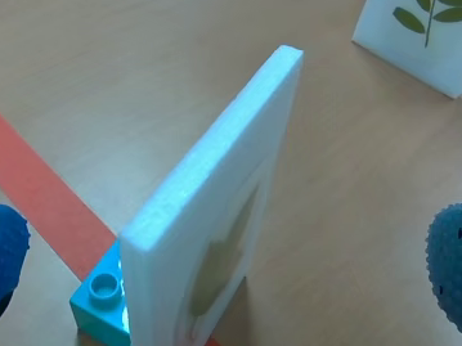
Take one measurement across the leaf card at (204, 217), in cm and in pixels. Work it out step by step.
Real size ≈ 6.9 cm
Edge pixels: (131, 343), (301, 53)
Size in the image = sqrt((301 - 131)^2 + (343 - 53)^2) = 336 px
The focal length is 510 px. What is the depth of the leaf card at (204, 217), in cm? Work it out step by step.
Distance = focal length * real size / size in the image = 510 * 6.9 / 336 = 10.5 cm
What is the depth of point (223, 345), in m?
0.159
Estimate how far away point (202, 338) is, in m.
0.149
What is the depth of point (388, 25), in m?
0.239
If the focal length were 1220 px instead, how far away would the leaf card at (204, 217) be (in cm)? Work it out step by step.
Distance = focal length * real size / size in the image = 1220 * 6.9 / 336 = 25.1 cm
